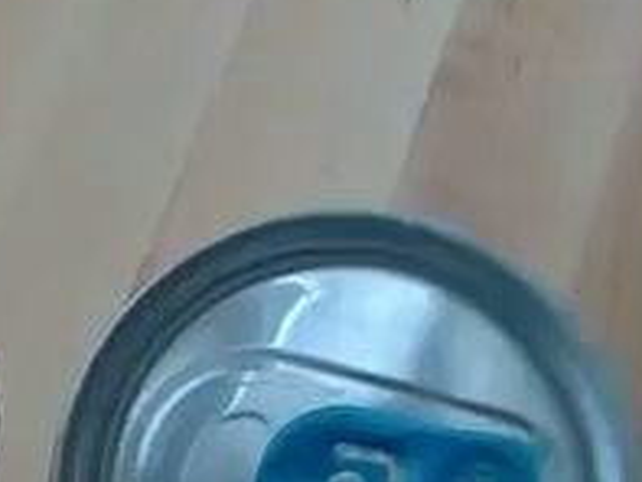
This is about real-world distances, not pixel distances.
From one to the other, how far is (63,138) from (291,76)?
54 mm

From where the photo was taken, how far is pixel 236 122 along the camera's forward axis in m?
0.24

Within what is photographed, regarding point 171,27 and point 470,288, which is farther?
point 171,27

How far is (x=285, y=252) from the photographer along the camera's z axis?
99 millimetres

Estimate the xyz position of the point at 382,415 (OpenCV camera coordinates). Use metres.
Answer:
(0.005, 0.015, 0.094)

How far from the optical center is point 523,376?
97 millimetres

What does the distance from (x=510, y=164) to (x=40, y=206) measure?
10.6cm

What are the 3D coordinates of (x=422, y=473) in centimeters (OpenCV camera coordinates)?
(0.9, 2.0, 9.3)

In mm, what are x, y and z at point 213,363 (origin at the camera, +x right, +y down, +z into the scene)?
(-10, 11, 95)

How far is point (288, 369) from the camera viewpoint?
96mm

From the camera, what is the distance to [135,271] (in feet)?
0.76

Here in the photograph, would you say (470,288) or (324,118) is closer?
(470,288)

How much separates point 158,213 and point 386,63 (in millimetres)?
63

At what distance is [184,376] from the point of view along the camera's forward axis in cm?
9.5

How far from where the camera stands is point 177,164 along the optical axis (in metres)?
0.24

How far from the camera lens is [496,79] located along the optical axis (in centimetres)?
24.6

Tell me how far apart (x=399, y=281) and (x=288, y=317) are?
11 mm

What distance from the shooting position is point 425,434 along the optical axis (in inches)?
3.69

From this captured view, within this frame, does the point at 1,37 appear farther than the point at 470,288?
Yes

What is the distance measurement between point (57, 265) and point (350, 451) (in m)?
0.15

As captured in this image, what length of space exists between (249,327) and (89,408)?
0.054 feet
